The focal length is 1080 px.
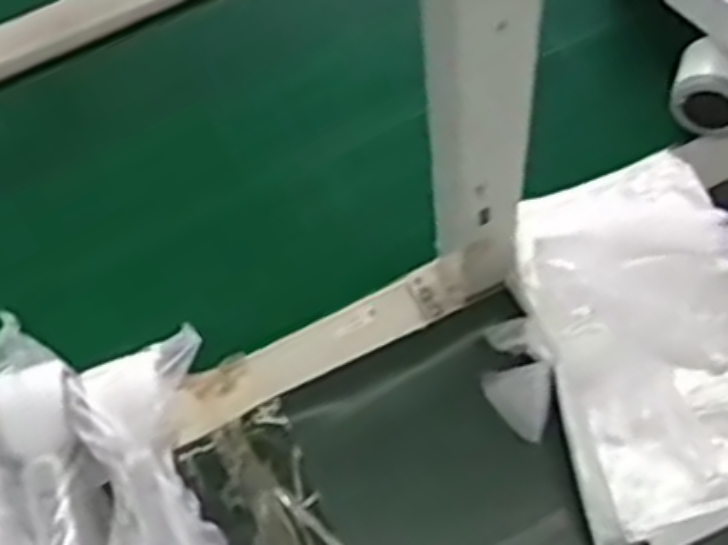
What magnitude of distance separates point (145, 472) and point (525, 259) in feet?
0.903

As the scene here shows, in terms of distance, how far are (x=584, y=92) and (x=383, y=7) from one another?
275mm

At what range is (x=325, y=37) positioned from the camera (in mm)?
626

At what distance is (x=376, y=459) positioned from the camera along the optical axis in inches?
27.84

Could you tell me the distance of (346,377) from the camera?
772mm

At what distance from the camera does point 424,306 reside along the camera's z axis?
2.533 ft

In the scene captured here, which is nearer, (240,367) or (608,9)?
(240,367)

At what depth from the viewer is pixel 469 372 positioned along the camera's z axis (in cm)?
71.2

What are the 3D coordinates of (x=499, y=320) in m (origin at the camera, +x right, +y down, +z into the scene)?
(0.095, 0.033, 0.743)

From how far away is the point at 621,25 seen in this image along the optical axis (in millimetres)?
841

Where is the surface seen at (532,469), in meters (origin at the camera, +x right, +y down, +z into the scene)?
(0.111, 0.128, 0.698)

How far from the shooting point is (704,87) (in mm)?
764

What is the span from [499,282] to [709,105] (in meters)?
0.206

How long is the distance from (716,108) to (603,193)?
0.124m

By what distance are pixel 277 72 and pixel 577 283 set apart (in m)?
0.230

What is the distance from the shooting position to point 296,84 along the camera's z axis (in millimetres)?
652

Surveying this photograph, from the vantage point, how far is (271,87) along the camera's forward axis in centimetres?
66.1

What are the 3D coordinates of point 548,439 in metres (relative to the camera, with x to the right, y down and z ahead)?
(0.121, 0.109, 0.699)

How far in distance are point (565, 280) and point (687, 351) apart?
0.301 ft
